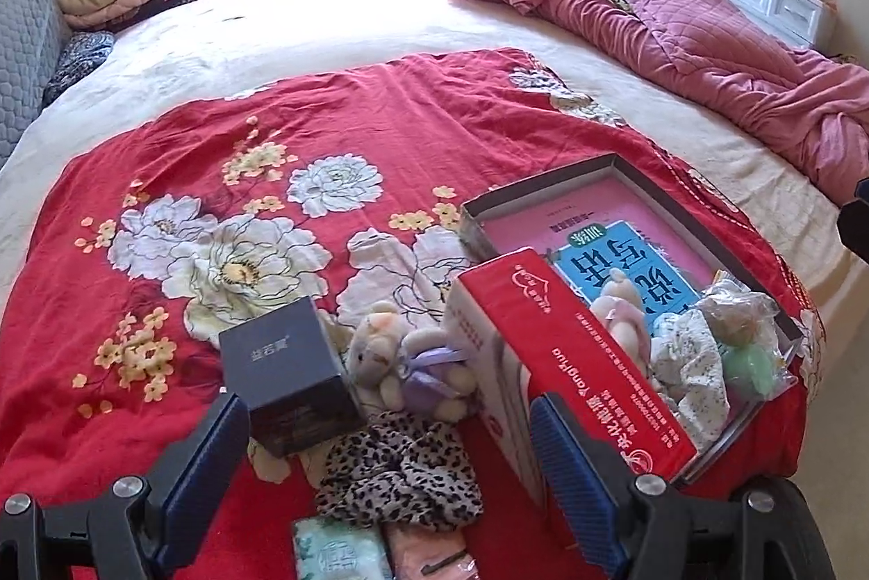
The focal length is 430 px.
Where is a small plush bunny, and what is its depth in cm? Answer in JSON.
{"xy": [376, 352], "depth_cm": 28.3}
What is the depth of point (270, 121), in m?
0.55
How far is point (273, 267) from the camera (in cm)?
39.2
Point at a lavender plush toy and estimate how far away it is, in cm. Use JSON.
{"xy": [431, 381], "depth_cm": 26.3}
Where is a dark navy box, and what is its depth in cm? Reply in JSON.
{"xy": [293, 373], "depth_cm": 25.2}
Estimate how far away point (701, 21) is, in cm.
58.6
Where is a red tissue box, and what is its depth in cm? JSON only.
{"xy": [578, 352], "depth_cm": 22.4}
